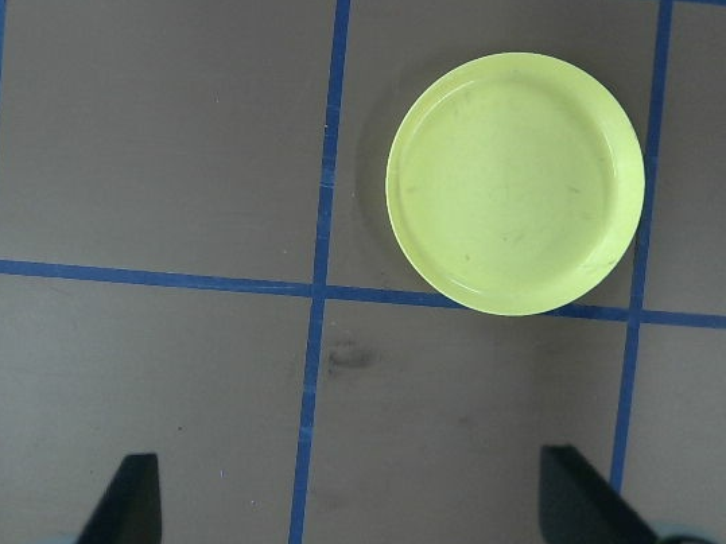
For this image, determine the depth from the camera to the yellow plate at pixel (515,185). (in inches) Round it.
18 inches
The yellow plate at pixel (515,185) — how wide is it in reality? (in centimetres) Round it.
18 centimetres
